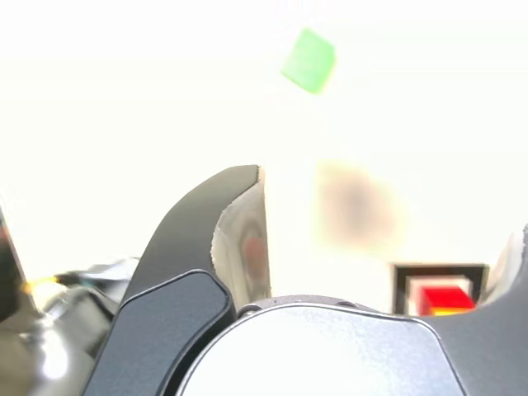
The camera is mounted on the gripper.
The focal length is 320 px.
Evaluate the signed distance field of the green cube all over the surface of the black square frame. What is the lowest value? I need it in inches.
about 8 inches
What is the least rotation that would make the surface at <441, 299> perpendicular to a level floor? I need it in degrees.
about 6°
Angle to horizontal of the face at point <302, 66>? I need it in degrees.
about 0°
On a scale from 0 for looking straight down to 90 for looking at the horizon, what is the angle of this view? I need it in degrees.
about 20°
